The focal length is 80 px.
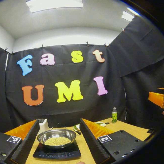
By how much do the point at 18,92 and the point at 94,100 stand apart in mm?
1010

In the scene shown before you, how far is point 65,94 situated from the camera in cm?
98.1

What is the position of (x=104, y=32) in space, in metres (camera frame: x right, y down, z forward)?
(0.822, -1.708, 1.972)

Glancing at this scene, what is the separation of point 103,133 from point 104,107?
101.6 cm

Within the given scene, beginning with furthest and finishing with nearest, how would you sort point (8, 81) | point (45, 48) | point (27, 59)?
1. point (45, 48)
2. point (27, 59)
3. point (8, 81)

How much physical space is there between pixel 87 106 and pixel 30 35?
2.758 metres

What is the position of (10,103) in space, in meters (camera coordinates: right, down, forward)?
(-0.922, 0.323, 0.693)

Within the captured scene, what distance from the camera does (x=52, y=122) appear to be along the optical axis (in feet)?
2.653

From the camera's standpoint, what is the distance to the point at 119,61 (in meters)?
1.205

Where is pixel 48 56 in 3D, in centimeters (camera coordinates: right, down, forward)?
(-48.8, -45.1, 107.7)

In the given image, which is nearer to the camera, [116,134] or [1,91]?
[116,134]

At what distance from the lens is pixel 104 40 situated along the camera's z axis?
1.786 metres

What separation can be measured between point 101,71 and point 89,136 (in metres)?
1.177

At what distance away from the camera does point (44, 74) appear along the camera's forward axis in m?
0.977

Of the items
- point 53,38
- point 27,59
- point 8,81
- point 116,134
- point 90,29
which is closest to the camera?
point 116,134

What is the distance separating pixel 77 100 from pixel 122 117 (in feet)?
2.497

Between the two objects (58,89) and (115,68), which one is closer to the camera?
(58,89)

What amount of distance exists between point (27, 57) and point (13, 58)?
0.916ft

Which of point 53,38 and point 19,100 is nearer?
point 19,100

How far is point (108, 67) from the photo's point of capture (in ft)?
4.026

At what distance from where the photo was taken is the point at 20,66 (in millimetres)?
893

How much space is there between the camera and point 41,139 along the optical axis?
1.089ft

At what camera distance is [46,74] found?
98.9 cm
